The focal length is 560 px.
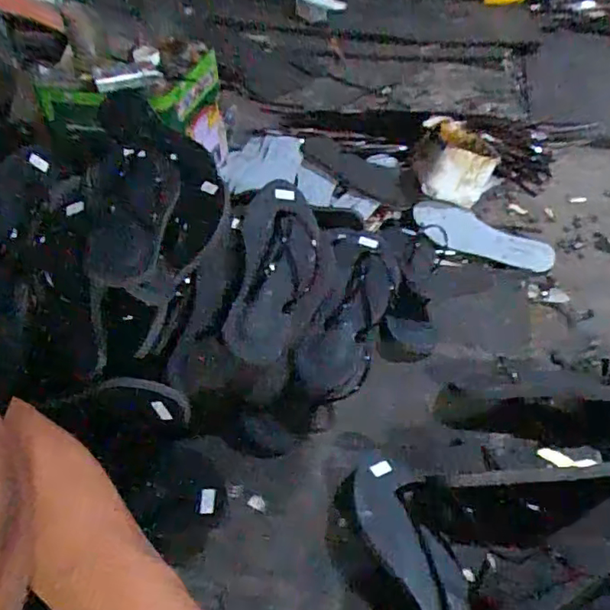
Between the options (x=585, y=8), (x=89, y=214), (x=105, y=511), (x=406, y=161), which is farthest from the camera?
(x=585, y=8)

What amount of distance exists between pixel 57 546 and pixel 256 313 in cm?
38.5

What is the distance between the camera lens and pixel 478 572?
0.526m

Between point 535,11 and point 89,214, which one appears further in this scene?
point 535,11

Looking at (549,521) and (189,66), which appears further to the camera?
(189,66)

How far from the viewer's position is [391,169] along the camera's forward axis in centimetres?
104.7

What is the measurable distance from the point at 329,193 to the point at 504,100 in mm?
548

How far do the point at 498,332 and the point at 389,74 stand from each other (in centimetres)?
113.0

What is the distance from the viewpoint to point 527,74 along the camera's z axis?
1.336 meters

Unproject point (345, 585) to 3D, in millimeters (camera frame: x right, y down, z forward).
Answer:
(40, 275, 548)

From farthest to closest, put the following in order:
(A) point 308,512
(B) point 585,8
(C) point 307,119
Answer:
(B) point 585,8 > (C) point 307,119 > (A) point 308,512

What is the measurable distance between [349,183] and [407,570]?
2.424 ft

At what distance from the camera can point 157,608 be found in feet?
1.011

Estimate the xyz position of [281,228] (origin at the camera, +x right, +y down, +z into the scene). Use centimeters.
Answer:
(-2.9, -9.6, 70.4)

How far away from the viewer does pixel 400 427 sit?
0.658m

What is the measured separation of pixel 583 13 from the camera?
1.473m

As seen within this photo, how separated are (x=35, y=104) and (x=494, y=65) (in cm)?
106.5

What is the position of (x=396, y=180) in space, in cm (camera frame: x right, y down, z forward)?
(16.9, -23.1, 103.2)

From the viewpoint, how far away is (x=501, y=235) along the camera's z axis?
93.2 cm

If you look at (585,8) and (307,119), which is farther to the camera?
(585,8)

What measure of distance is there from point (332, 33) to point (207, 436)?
57.61 inches

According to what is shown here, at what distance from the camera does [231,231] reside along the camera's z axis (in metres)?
0.709

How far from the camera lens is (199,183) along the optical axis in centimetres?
72.4
